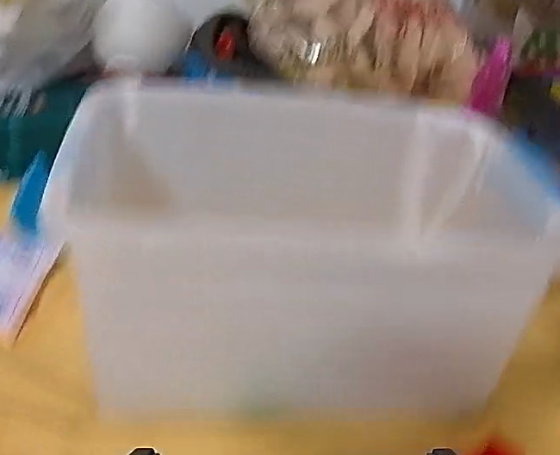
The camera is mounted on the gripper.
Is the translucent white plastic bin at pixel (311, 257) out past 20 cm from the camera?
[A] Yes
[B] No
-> A
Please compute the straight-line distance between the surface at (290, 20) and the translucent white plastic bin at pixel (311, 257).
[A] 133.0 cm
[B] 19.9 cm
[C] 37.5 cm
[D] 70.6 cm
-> C
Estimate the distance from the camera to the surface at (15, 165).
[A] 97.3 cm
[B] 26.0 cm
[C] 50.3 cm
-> C
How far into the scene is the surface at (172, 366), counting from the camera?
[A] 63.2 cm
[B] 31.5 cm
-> B
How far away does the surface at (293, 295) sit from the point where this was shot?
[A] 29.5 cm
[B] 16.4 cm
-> A
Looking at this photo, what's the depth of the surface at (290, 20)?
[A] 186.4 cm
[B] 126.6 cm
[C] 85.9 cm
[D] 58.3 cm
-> D
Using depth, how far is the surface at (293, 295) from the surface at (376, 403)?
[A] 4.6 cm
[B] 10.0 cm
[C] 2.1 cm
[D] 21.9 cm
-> B
